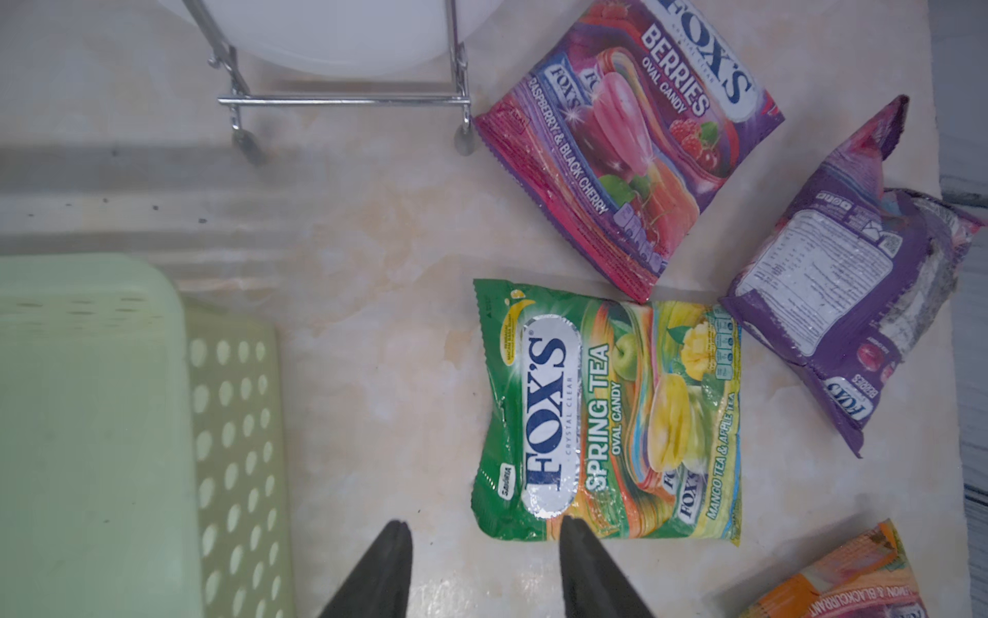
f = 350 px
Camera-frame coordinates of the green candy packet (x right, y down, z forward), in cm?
[7.0, 6.1, 19.5]
